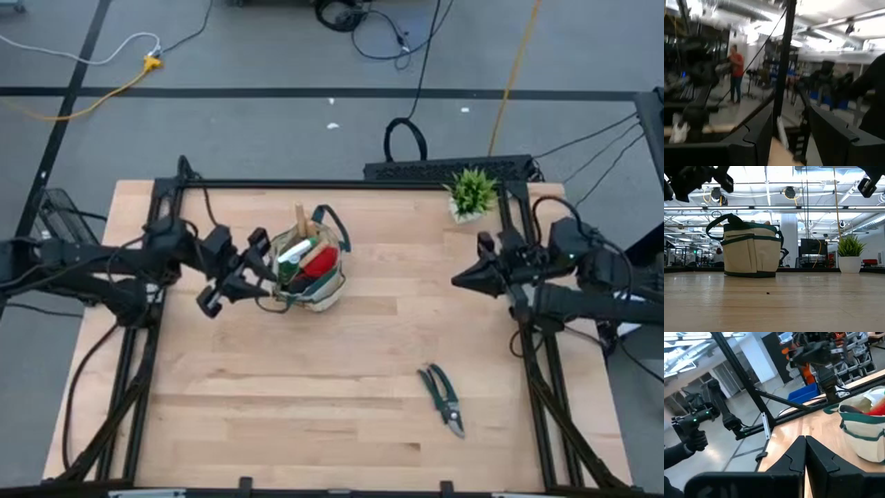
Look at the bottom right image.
Give me the range from the camera to the bag near x=883, y=431.
about 11.5 inches
Is the distance from the camera to the spot at pixel x=699, y=365 smaller than the distance from the camera to the spot at pixel x=757, y=390? (Y/N)
N
I wonder if the spot at pixel x=868, y=459 is further away from the camera than the spot at pixel x=754, y=429. (Y/N)
N
What is the direct line distance between the bag near x=883, y=431 and the spot at pixel x=754, y=429?
about 29.5 inches
Depth estimate for the spot at pixel x=674, y=398, please.
about 213.7 inches
Let me know how far beyond the spot at pixel x=737, y=373 the spot at pixel x=679, y=379 sits along the viewing direction.
about 179.0 inches
